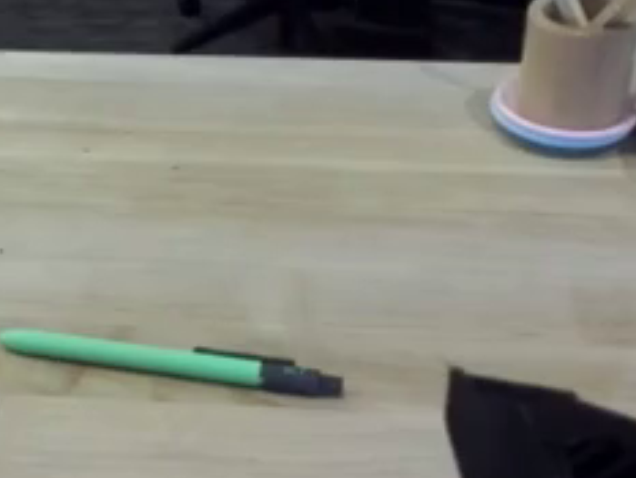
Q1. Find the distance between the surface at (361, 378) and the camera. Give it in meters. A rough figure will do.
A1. About 0.41 meters.

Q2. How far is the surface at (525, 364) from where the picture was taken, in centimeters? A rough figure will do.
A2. About 43 centimeters.

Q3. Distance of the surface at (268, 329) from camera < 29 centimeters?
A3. No.

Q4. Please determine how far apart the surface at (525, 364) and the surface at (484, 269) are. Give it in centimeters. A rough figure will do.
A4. About 7 centimeters.

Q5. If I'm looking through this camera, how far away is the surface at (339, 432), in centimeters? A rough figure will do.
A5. About 39 centimeters.

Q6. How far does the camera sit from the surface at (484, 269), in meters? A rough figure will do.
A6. About 0.48 meters.

